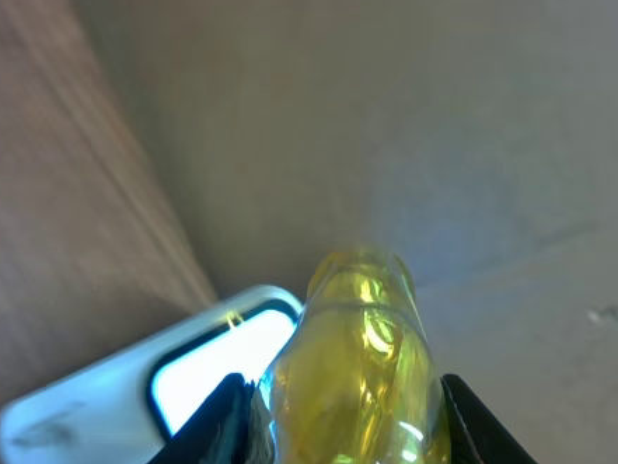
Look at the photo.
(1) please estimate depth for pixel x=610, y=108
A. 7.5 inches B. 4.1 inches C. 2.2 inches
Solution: A
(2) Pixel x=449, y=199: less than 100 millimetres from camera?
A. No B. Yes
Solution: A
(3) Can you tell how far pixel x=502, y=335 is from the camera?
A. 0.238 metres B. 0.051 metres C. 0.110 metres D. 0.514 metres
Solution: A
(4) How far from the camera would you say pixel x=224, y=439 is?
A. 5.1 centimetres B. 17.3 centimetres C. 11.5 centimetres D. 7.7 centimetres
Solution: D
